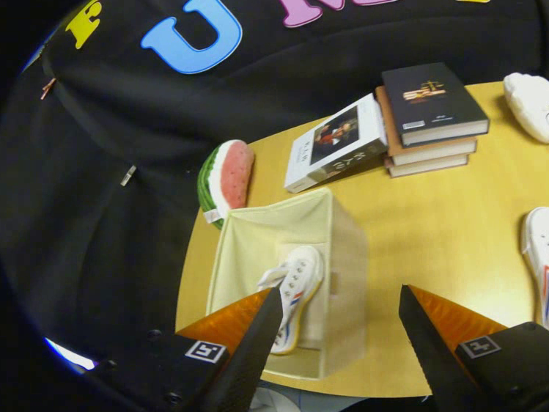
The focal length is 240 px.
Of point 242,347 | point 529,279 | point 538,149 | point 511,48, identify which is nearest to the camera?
point 242,347

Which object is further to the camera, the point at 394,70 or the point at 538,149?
the point at 394,70

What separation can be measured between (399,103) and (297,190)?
0.321 metres

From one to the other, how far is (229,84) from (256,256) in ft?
2.082

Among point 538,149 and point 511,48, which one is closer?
point 538,149

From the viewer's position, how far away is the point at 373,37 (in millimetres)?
483

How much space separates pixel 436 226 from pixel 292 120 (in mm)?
647

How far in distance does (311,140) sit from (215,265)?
0.400m

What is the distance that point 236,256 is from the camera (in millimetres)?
419

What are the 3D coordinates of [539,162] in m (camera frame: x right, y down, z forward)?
(0.494, -0.097, 0.239)

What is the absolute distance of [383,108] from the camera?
1.474 ft

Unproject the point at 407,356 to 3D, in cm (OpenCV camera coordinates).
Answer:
(18.3, 28.1, 26.5)

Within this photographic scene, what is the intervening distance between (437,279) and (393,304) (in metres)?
0.088

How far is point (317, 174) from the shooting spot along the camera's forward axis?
1.653ft

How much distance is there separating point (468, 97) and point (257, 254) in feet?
1.770

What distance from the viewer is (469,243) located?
0.958 feet

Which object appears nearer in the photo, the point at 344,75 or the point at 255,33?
the point at 255,33

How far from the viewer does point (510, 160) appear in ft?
0.952

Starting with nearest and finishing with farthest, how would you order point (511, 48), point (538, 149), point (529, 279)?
point (529, 279)
point (538, 149)
point (511, 48)

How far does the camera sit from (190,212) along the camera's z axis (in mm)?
1170

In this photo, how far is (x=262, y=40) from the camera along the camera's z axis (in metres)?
0.557

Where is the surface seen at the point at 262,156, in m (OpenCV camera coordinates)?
(-0.046, -0.185, 0.784)

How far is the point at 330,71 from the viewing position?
24.37 inches
